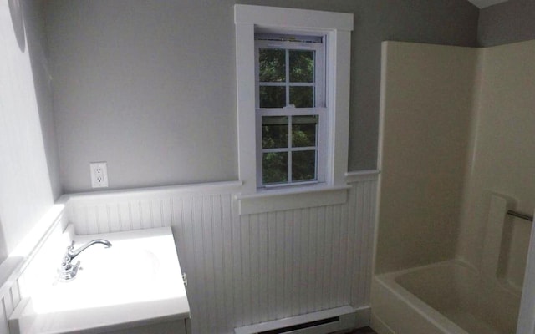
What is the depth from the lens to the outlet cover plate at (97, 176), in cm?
173.6
